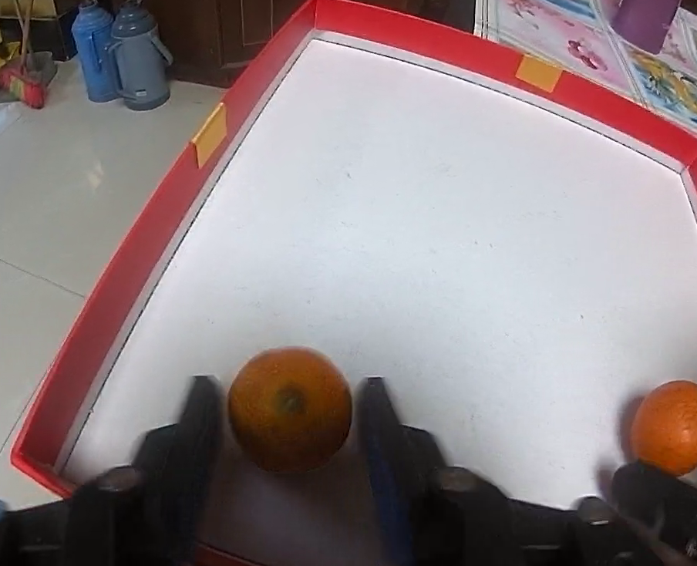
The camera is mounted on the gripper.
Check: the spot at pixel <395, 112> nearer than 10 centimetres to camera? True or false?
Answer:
false
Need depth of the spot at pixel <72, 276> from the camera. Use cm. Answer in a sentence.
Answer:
Judging by eye, the spot at pixel <72, 276> is 104.9 centimetres from the camera.
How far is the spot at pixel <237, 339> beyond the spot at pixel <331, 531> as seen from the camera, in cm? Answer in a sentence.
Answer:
The depth gap between the spot at pixel <331, 531> and the farther spot at pixel <237, 339> is 2.6 centimetres.
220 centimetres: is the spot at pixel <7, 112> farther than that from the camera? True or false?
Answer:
false
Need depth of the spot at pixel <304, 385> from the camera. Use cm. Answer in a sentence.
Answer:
The distance between the lens and the spot at pixel <304, 385> is 11.1 centimetres.
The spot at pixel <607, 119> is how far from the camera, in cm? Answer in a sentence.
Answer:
In camera coordinates, the spot at pixel <607, 119> has a depth of 24.6 centimetres.
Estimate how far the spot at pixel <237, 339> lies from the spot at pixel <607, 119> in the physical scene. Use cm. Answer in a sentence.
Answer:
Going straight from the spot at pixel <607, 119> to the spot at pixel <237, 339> covers 24.7 centimetres.
